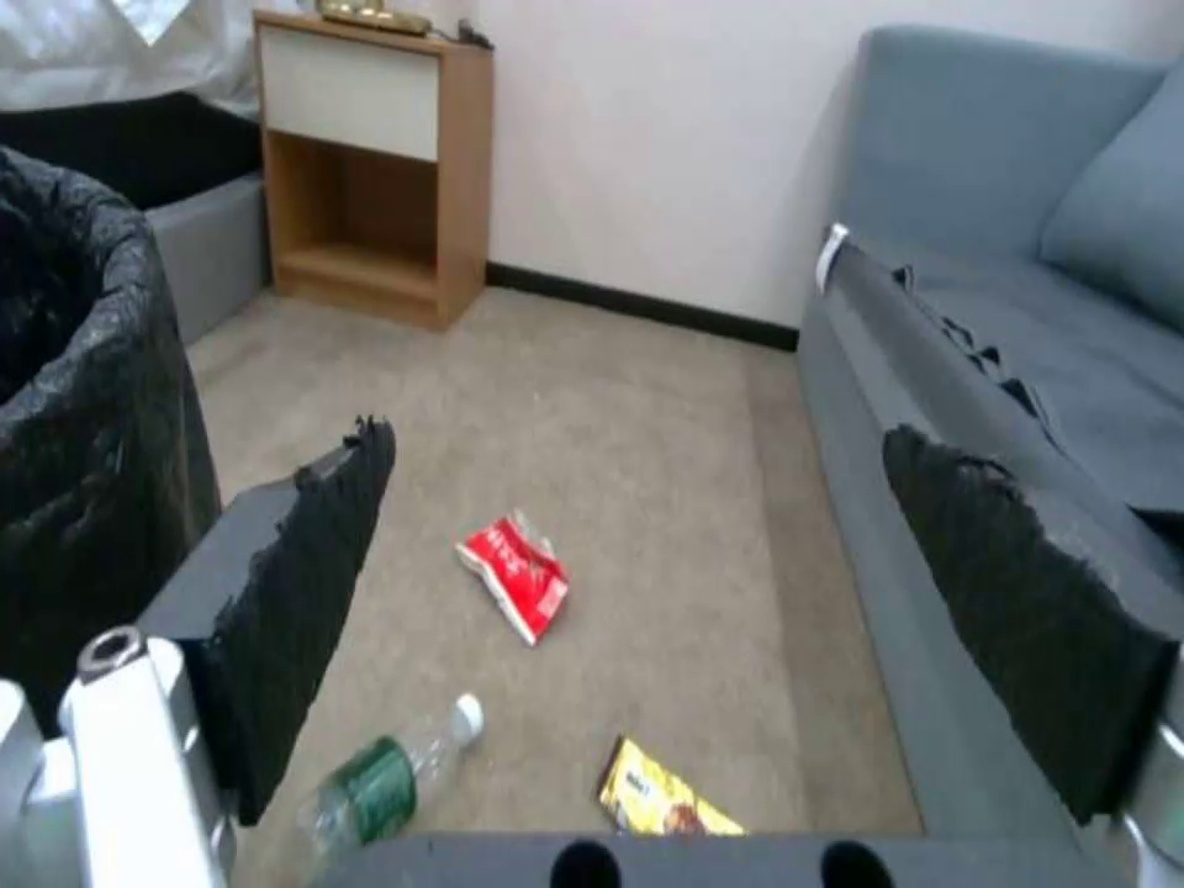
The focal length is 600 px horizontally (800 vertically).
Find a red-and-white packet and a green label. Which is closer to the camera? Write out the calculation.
Red-and-white packet: at (517, 576), depth ≈ 74.9 cm
Green label: at (384, 778), depth ≈ 48.3 cm
Depths: 48.3 < 74.9
Closer: green label
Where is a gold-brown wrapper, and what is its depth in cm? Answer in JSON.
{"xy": [665, 791], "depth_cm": 56.1}
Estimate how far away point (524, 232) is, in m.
1.568
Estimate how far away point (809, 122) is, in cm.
138.2
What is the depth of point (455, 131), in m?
1.266
